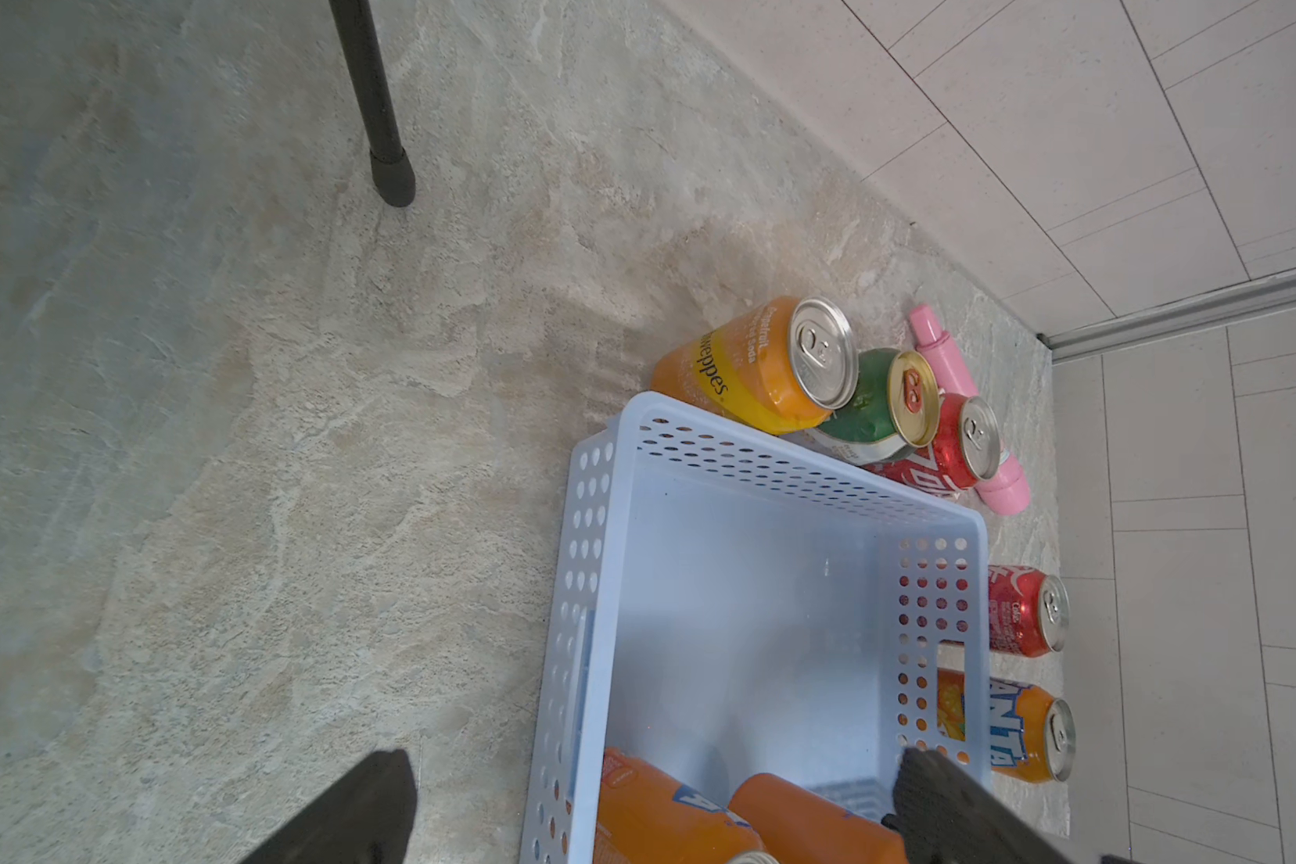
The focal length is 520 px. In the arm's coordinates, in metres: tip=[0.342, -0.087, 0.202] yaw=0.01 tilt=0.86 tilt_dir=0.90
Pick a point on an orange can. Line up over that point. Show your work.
Orange can: at (770, 371)
Spot straight below the gripper: (420, 644)
Error right in the image ≈ 0.124 m
Error up in the image ≈ 0.119 m
Image right, in the arm's axes = (cos(yaw), sin(yaw)) = (cos(0.01), sin(0.01)) = (1.000, 0.010)
Image up, in the arm's axes = (-sin(yaw), cos(yaw)) = (-0.010, 1.000)
Move = error right · image right + error up · image up = 0.124 · (1.000, 0.010) + 0.119 · (-0.010, 1.000) = (0.123, 0.120) m
New position = tip + move = (0.342, -0.087) + (0.123, 0.120) = (0.465, 0.033) m
Length of the move = √(0.123² + 0.120²) = 0.172 m
Lined up before the move (within 0.02 m)? 0.172 ≥ 0.02, so no
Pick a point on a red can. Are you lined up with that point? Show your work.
Red can: at (957, 461)
Spot straight below the gripper: (420, 644)
Error right in the image ≈ 0.293 m
Error up in the image ≈ 0.093 m
Image right, in the arm's axes = (cos(yaw), sin(yaw)) = (cos(0.01), sin(0.01)) = (1.000, 0.010)
Image up, in the arm's axes = (-sin(yaw), cos(yaw)) = (-0.010, 1.000)
Move = error right · image right + error up · image up = 0.293 · (1.000, 0.010) + 0.093 · (-0.010, 1.000) = (0.292, 0.096) m
New position = tip + move = (0.342, -0.087) + (0.292, 0.096) = (0.634, 0.009) m
Length of the move = √(0.292² + 0.096²) = 0.307 m
Lined up (within 0.02 m)? 0.307 ≥ 0.02, so no
